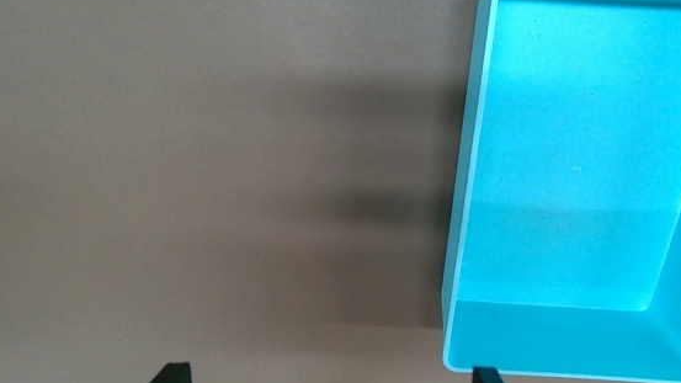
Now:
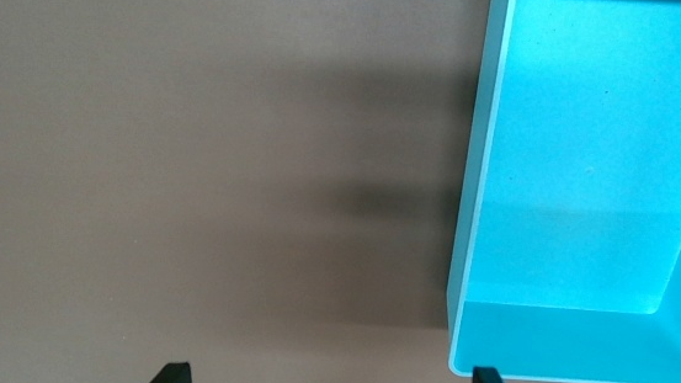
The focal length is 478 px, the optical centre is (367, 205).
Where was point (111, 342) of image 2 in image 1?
[113, 346]
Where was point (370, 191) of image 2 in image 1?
[364, 194]
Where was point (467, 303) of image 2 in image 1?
[459, 302]
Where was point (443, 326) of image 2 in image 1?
[439, 326]
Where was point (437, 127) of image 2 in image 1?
[429, 131]
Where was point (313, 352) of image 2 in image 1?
[312, 354]
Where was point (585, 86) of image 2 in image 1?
[570, 89]
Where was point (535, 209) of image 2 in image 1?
[525, 210]
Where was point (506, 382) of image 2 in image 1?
[505, 381]
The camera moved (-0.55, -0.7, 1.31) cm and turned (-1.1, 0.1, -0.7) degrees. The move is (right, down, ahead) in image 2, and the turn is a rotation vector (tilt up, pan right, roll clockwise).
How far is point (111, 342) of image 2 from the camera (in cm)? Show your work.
In image 1: (113, 346)
Lens distortion: small
With the camera's turn undone = (113, 346) rotated by (1.1, -0.1, 0.7) degrees = (112, 333)
Disparity in y = 333 - 342 = -9 px, too small to triangulate
Depth by eye: about 53.1 cm
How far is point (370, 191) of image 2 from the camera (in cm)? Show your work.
In image 1: (364, 194)
Lens distortion: small
With the camera's turn undone = (364, 194) rotated by (1.1, -0.1, 0.7) degrees = (363, 185)
Disparity in x = 363 - 370 = -7 px, too small to triangulate
Depth by eye: about 45.2 cm
